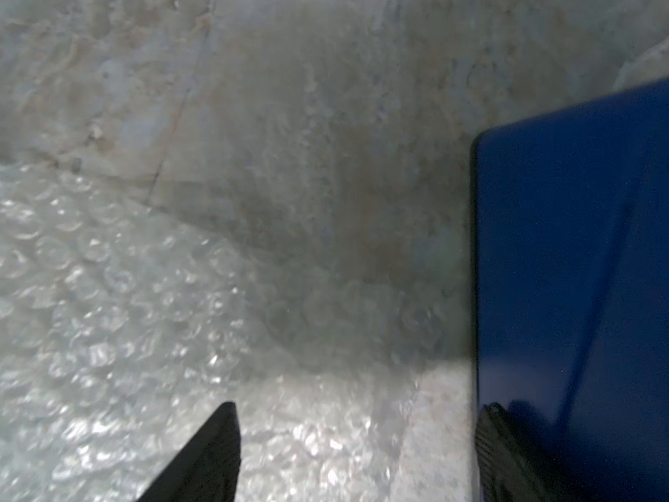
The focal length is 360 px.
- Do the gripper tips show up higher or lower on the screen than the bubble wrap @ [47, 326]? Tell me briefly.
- The gripper tips are lower in the picture.
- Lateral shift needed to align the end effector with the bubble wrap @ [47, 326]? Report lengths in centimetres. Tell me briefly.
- Estimate: 9.0 centimeters left.
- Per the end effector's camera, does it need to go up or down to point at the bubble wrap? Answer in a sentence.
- It has to go up to point at the bubble wrap.
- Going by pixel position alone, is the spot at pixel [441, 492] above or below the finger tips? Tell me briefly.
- The spot at pixel [441, 492] appears below the finger tips in the picture.
